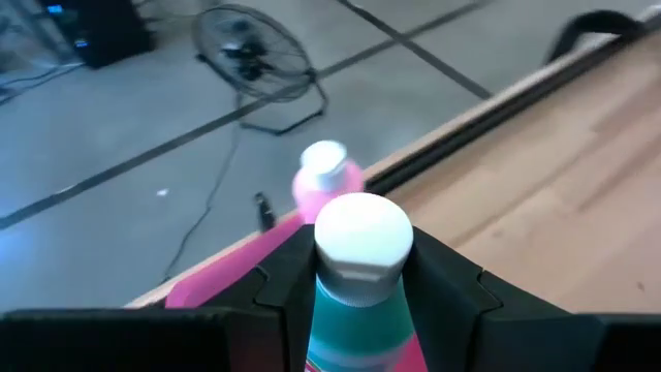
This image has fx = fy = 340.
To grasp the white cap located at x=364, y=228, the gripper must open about 2.5cm.
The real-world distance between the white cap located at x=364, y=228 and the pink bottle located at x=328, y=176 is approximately 12.1cm.
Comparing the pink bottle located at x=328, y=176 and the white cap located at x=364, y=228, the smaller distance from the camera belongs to the white cap.
